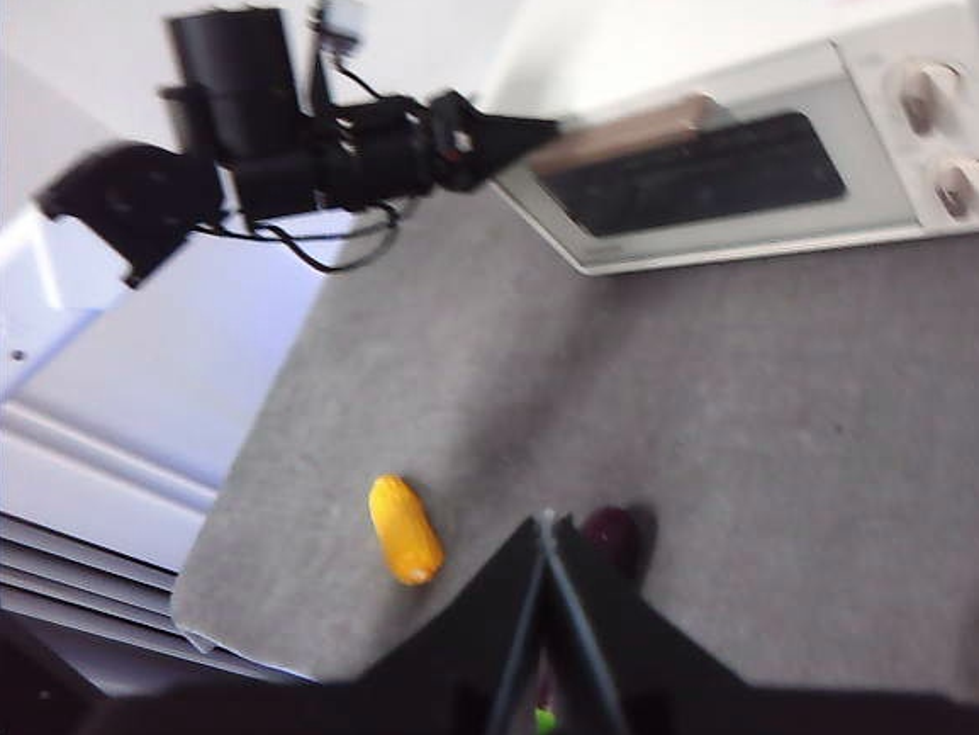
### Before I do anything, I need to know how wide the yellow vegetable at column 409, row 542 is.
roughly 1.7 inches

### Depth estimate for the yellow vegetable at column 409, row 542, please.
roughly 26.0 inches

